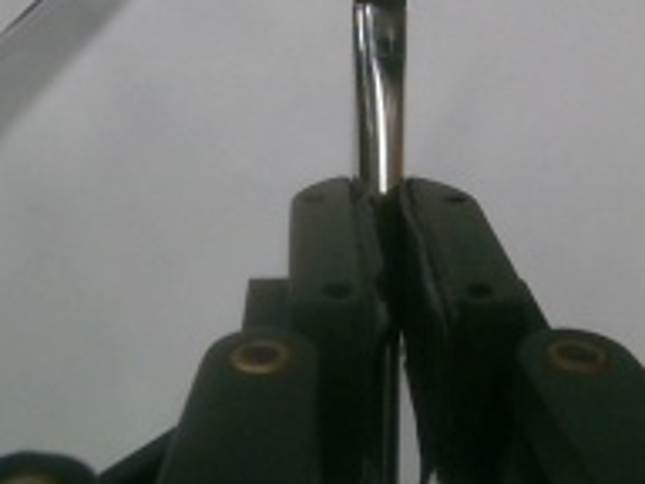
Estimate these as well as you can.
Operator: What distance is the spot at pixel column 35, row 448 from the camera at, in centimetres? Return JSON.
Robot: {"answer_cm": 16.3}
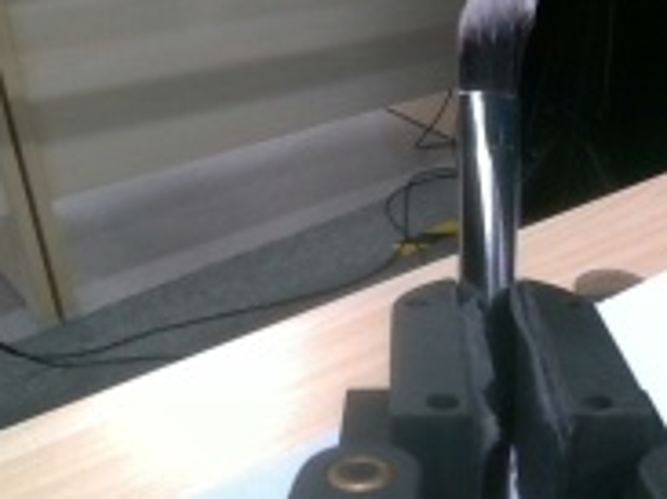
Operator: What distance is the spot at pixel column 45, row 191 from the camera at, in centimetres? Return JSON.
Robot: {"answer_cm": 139.3}
